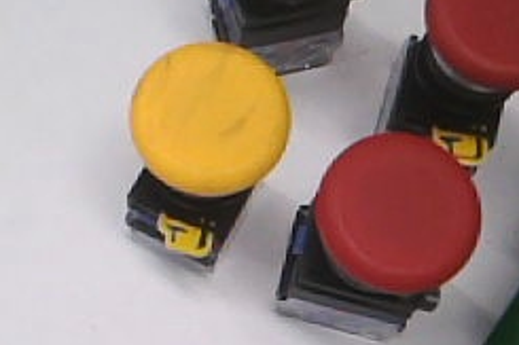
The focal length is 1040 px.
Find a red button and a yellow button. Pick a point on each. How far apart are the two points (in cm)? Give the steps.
Red button: at (397, 204), depth ≈ 23.8 cm
Yellow button: at (208, 106), depth ≈ 24.3 cm
Difference across the image ≈ 4.9 cm
Depth difference = 24.3 − 23.8 = 0.5 cm
Total distance = √(difference across the image² + depth difference²) = √(4.9² + 0.5²) = 4.9 cm
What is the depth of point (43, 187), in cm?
31.4
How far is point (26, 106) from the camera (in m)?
0.321
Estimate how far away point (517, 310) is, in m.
0.246
